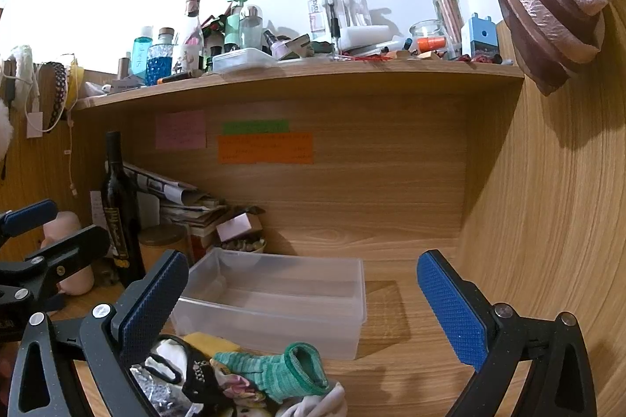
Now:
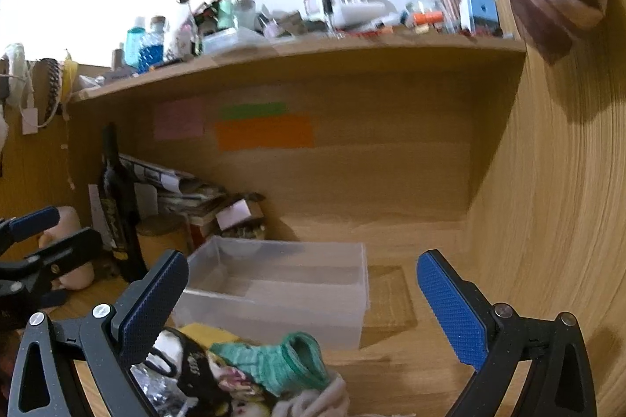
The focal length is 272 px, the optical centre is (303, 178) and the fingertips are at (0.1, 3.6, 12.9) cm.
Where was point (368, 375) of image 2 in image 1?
[363, 384]
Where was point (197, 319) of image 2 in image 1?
[198, 328]
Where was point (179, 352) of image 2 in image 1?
[183, 360]
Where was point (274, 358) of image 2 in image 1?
[277, 367]
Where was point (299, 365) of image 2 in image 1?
[302, 373]
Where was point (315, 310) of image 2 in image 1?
[314, 323]
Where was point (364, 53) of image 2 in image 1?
[368, 76]
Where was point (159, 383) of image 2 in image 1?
[164, 390]
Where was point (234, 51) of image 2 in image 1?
[243, 70]
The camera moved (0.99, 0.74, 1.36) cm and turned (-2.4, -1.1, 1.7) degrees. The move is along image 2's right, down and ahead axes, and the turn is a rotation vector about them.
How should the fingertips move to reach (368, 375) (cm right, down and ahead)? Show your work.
Match in image 1: (363, 384)
Lens distortion: too large to triangulate
Depth by eye ~ 22.9 cm
Right of the camera ~ 7.0 cm
Down from the camera ~ 21.1 cm
From the fingertips = (right, down, depth) - fingertips = (7.0, 21.1, 22.9) - (0.1, 3.6, 12.9) = (6.9, 17.5, 10.0) cm
Would the fingertips close on that exact spot? no
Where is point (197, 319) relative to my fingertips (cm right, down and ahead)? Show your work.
Match in image 1: (198, 328)
Lens distortion: noticeable, but triangulation still works here
Without the rotation = (198, 328) rotated by (2.4, 1.1, -1.7) degrees = (210, 315)
Parallax in x = 210 - 197 = 13 px
Pixels from centre = 210 - 303 = -93 px
Depth = (focal length * move right - pixels from centre * move ahead) / parallax = (272 * 0.99 - (-93) * 1.36) / 13 = (269.28 - (-126.48)) / 13 = 395.76 / 13 = 30.4 cm
Right of the camera ~ -13.9 cm
Down from the camera ~ 18.6 cm
From the fingertips = (right, down, depth) - fingertips = (-13.9, 18.6, 30.4) - (0.1, 3.6, 12.9) = (-14.0, 15.0, 17.5) cm
Would the fingertips close on that exact spot? no
